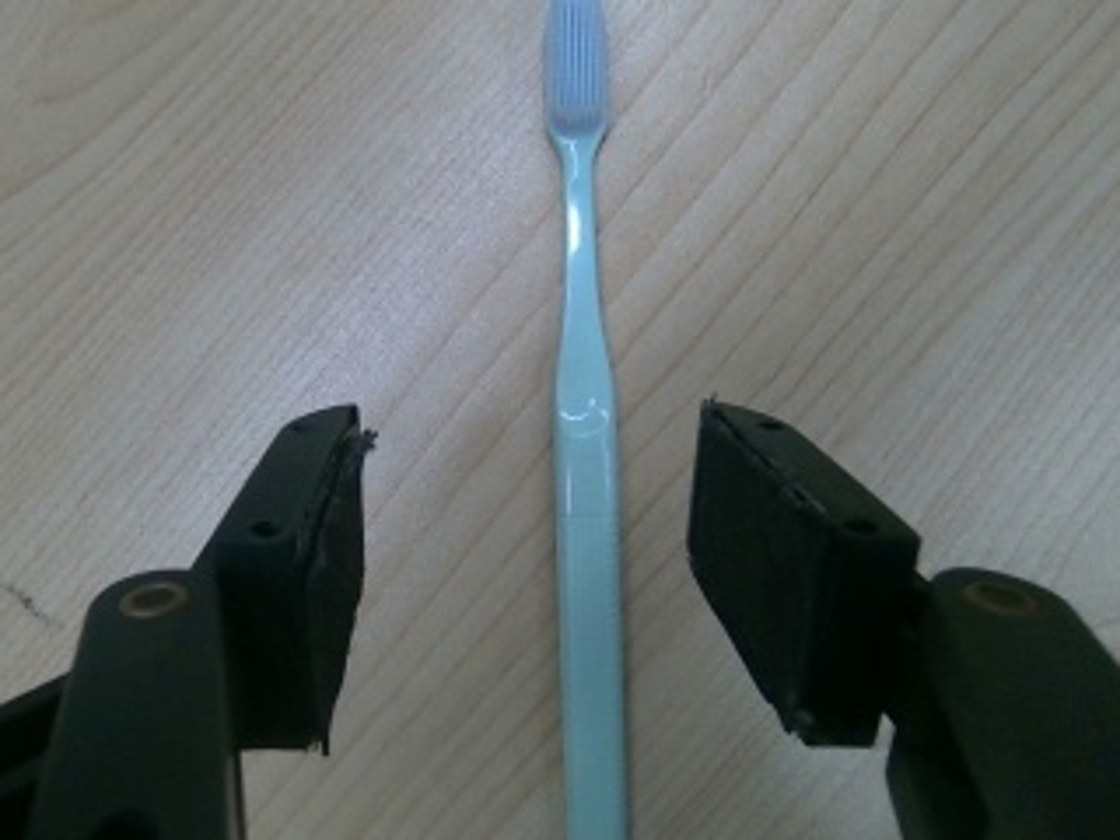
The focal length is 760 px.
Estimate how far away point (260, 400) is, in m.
0.165
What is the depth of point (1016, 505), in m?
0.149
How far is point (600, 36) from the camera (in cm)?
14.6
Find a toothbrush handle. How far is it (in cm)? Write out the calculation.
Location: (586, 460)
Endpoints: (559, 489), (619, 487)
Size in pixels = sqrt((619 - 559)^2 + (489 - 487)^2) = 60 px
Real size: about 1.2 cm
Distance from the camera = focal length * real size / size in pixels = 760 * 1.2 / 60 = 15.2 cm
